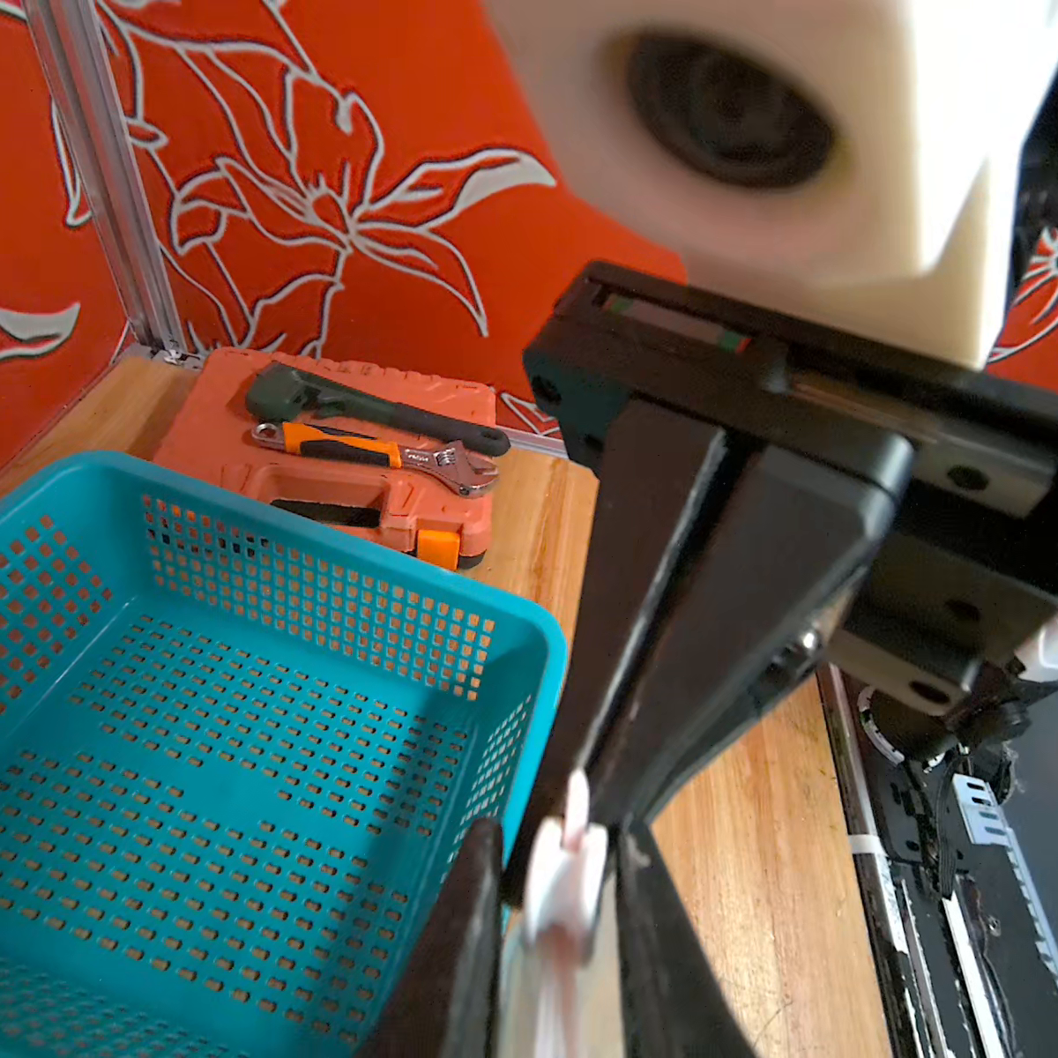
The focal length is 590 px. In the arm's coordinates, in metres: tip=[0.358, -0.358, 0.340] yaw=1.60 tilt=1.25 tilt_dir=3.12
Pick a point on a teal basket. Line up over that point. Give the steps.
Teal basket: pixel (93, 806)
Spot straight below the gripper: (558, 847)
Error right in the image: about -0.231 m
Error up in the image: about 0.100 m
Image right, in the arm's axes = (cos(yaw), sin(yaw)) = (cos(1.60), sin(1.60)) = (-0.029, 1.000)
Image up, in the arm's axes = (-sin(yaw), cos(yaw)) = (-1.000, -0.029)
Move = error right * image right + error up * image up = -0.231 * (-0.029, 1.000) + 0.100 * (-1.000, -0.029) = (-0.093, -0.234) m
Goal = tip + move = (0.358, -0.358) + (-0.093, -0.234) = (0.265, -0.592) m
Distance to move = sqrt((-0.093)^2 + (-0.234)^2) = 0.252 m
Lined up already (within 0.02 m)? 0.252 >= 0.02, so no
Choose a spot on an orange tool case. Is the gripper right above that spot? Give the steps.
Orange tool case: pixel (398, 509)
Spot straight below the gripper: (558, 847)
Error right in the image: about -0.088 m
Error up in the image: about 0.310 m
Image right, in the arm's axes = (cos(yaw), sin(yaw)) = (cos(1.60), sin(1.60)) = (-0.029, 1.000)
Image up, in the arm's axes = (-sin(yaw), cos(yaw)) = (-1.000, -0.029)
Move = error right * image right + error up * image up = -0.088 * (-0.029, 1.000) + 0.310 * (-1.000, -0.029) = (-0.307, -0.097) m
Goal = tip + move = (0.358, -0.358) + (-0.307, -0.097) = (0.051, -0.455) m
Distance to move = sqrt((-0.307)^2 + (-0.097)^2) = 0.322 m
Lined up (within 0.02 m)? 0.322 >= 0.02, so no
